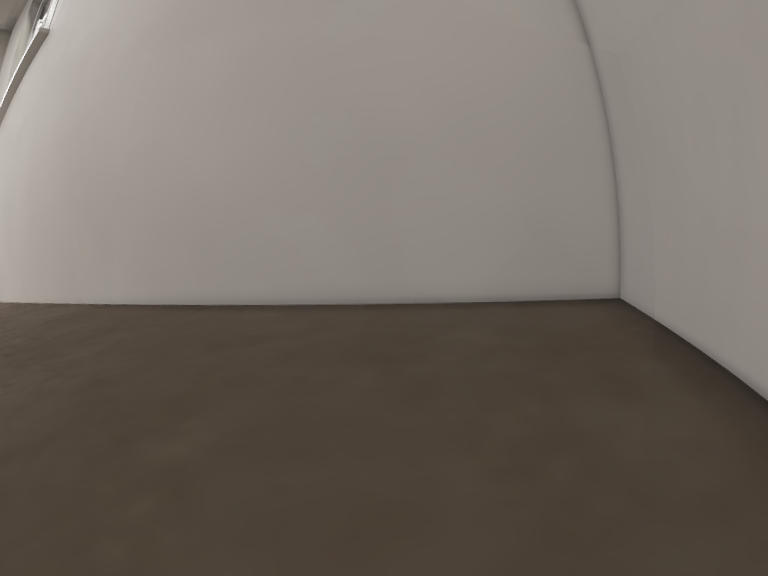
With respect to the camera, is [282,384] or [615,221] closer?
[282,384]

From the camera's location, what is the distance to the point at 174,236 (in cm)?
45.3

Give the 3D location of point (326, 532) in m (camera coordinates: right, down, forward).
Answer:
(-0.014, 0.060, 0.069)

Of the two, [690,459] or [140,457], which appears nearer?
[690,459]

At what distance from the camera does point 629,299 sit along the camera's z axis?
0.836ft

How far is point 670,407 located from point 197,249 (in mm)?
517

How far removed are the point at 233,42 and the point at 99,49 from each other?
56.2 centimetres

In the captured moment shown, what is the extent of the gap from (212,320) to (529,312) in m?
0.31

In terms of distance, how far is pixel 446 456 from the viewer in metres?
0.10

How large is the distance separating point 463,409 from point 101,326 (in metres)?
0.44

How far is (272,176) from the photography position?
1.245ft

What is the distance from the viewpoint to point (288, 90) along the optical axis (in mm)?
355

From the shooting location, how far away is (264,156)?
1.243 feet

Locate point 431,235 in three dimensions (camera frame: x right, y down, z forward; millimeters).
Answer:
(46, -51, 332)

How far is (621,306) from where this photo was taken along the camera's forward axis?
249 millimetres

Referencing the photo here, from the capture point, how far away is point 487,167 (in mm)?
303

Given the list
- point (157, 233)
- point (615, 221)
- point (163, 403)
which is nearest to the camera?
point (163, 403)

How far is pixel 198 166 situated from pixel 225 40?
195 millimetres

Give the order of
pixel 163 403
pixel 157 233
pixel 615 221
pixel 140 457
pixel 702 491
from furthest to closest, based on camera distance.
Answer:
pixel 157 233
pixel 615 221
pixel 163 403
pixel 140 457
pixel 702 491

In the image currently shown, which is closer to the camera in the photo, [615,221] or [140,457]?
[140,457]

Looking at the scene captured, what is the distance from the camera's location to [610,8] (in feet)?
0.56

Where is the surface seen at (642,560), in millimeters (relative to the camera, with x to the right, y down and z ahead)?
(55, 58, 42)

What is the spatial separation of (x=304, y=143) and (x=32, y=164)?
1247 millimetres
